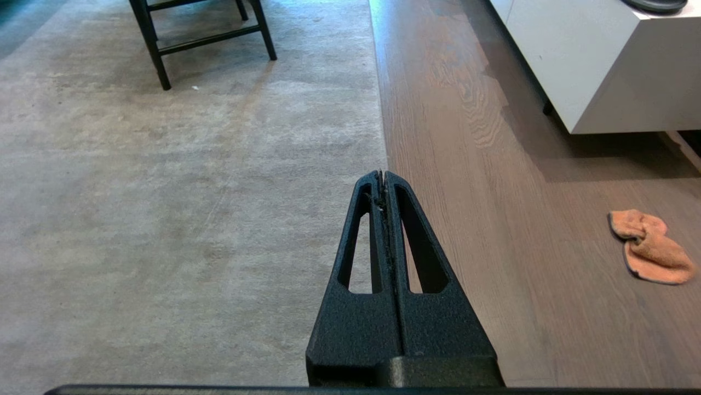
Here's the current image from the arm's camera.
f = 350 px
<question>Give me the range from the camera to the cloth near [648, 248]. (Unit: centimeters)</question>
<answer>Roughly 79.1 centimeters.</answer>
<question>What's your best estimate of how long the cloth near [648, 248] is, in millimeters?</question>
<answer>Roughly 196 millimeters.</answer>
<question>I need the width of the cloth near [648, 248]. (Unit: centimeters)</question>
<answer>Roughly 11.1 centimeters.</answer>
